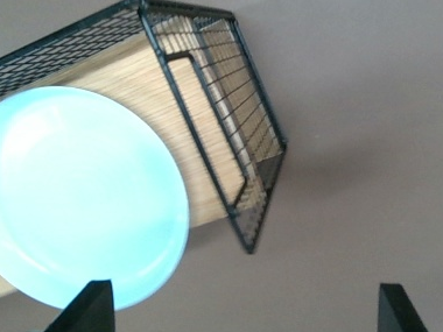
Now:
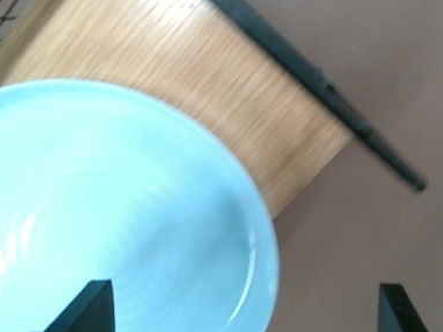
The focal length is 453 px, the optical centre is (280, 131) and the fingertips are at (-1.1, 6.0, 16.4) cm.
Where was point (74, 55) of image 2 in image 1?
[124, 83]
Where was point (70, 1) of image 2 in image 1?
[137, 55]
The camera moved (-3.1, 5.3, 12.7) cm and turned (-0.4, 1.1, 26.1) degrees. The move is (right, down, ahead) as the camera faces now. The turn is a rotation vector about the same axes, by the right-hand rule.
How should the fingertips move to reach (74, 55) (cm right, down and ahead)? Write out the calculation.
In image 1: (124, 83)
Lens distortion: small
Corrected for the turn = (124, 83) rotated by (0.4, -1.1, -26.1) degrees = (108, 156)
Parallax in y = 156 - 55 = 101 px
Pixels from centre = 156 - 131 = 25 px
Depth = (focal length * move down - pixels from centre * move ahead) / parallax = (453 * 5.3 - 25 * 12.7) / 101 = (2400.9 - 317.5) / 101 = 2083.4 / 101 = 20.6 cm
Right of the camera = (x - centre x) * depth / focal length = (74 - 280) * 20.6 / 453 = -9.4 cm
Down from the camera = (y - centre y) * depth / focal length = (55 - 131) * 20.6 / 453 = -3.5 cm
From the fingertips = (right, down, depth) - fingertips = (-9.4, -3.5, 20.6) - (-1.1, 6.0, 16.4) = (-8.3, -9.5, 4.2) cm
Between the fingers? no
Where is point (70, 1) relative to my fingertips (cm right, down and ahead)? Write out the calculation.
In image 1: (137, 55)
Lens distortion: small
Corrected for the turn = (137, 55) rotated by (0.4, -1.1, -26.1) degrees = (108, 125)
Parallax in y = 125 - 1 = 124 px
Pixels from centre = 125 - 131 = -6 px
Depth = (focal length * move down - pixels from centre * move ahead) / parallax = (453 * 5.3 - (-6) * 12.7) / 124 = (2400.9 - (-76.2)) / 124 = 2477.1 / 124 = 20.0 cm
Right of the camera = (x - centre x) * depth / focal length = (70 - 280) * 20.0 / 453 = -9.3 cm
Down from the camera = (y - centre y) * depth / focal length = (1 - 131) * 20.0 / 453 = -5.7 cm
From the fingertips = (right, down, depth) - fingertips = (-9.3, -5.7, 20.0) - (-1.1, 6.0, 16.4) = (-8.2, -11.7, 3.6) cm
Between the fingers? no
